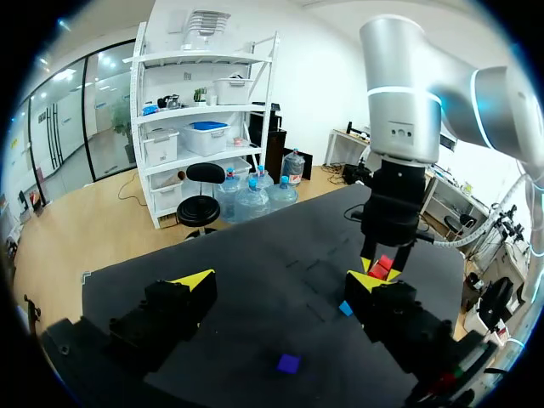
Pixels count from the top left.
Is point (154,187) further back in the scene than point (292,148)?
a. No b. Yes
a
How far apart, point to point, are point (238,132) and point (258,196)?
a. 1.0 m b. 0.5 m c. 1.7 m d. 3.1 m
a
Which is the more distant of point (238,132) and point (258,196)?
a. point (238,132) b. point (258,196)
a
